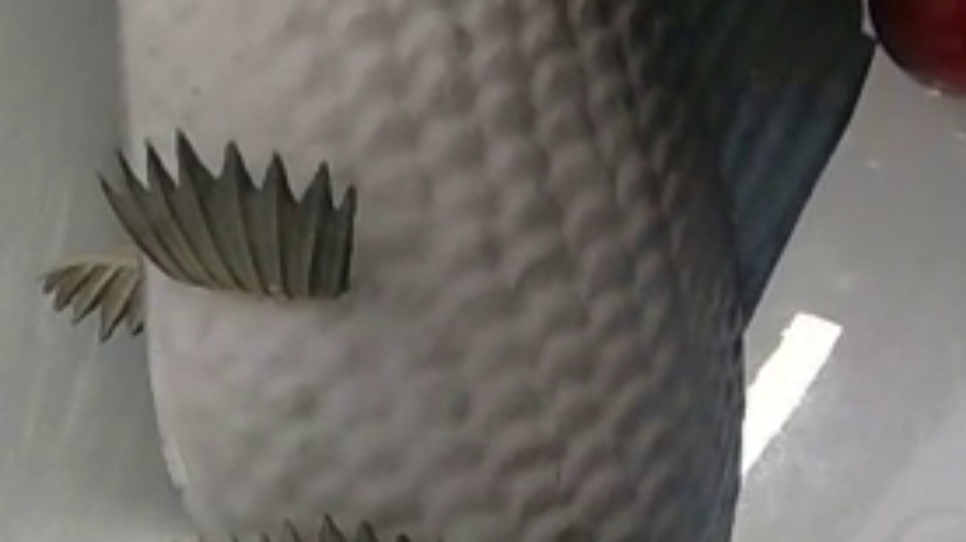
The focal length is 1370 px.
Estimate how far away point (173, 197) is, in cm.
11.1
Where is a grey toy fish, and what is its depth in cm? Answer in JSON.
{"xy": [502, 54], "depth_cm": 11.0}
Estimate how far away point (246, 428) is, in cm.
11.9
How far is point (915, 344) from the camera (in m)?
0.177
